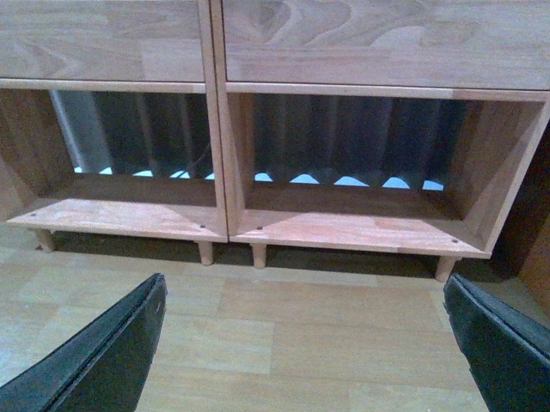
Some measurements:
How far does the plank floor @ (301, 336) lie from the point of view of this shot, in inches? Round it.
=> 29
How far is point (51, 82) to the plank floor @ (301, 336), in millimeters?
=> 717
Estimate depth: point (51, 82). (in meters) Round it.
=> 0.66
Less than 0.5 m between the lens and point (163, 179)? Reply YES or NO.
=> NO
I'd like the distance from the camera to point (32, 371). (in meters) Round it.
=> 0.06
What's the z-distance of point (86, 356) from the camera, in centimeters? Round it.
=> 7
